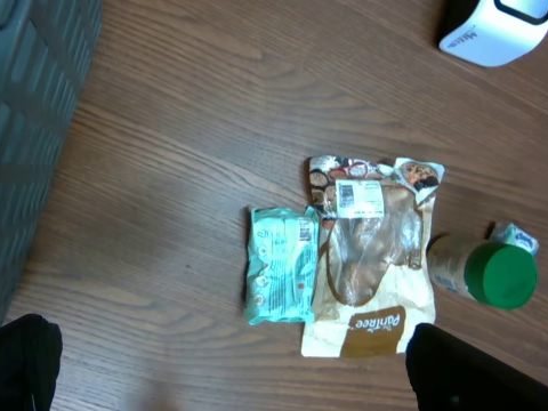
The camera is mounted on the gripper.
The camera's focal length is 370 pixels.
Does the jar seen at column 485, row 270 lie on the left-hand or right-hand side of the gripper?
That's right.
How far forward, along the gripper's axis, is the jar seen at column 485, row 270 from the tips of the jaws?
Looks like 22.8 cm.
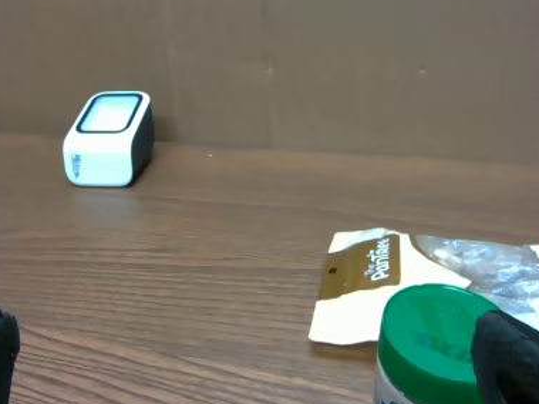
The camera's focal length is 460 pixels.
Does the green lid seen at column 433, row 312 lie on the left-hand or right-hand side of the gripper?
That's right.
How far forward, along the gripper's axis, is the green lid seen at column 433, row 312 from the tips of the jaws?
Looks like 11.2 cm.
